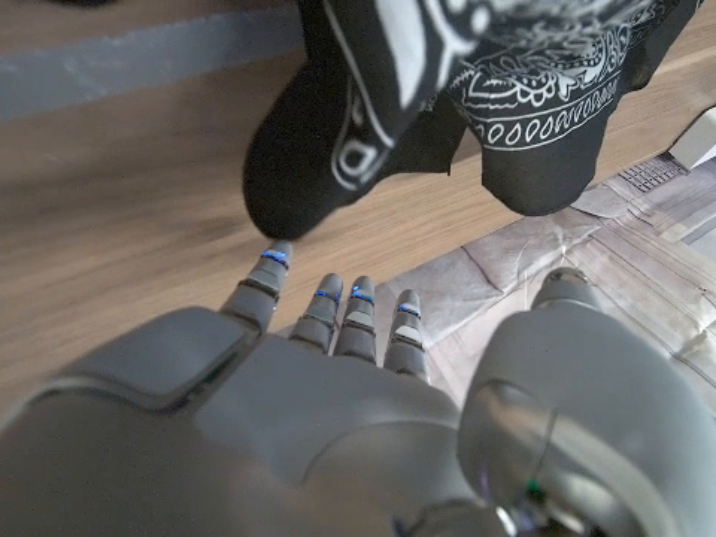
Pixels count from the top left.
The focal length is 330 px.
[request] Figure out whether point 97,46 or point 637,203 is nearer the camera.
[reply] point 97,46
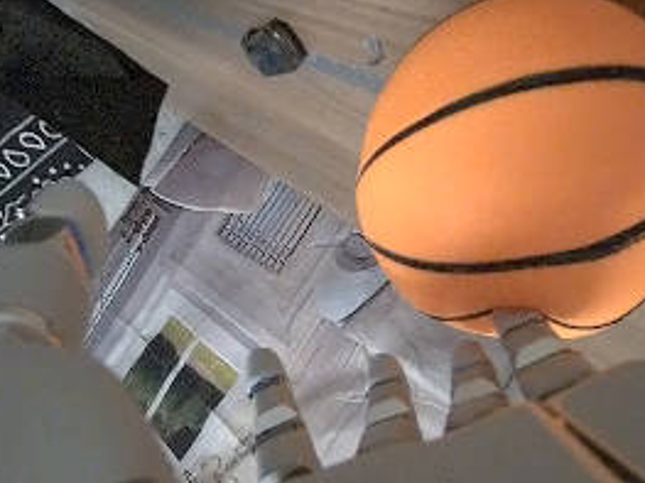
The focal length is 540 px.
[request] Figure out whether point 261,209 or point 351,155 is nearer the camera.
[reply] point 351,155
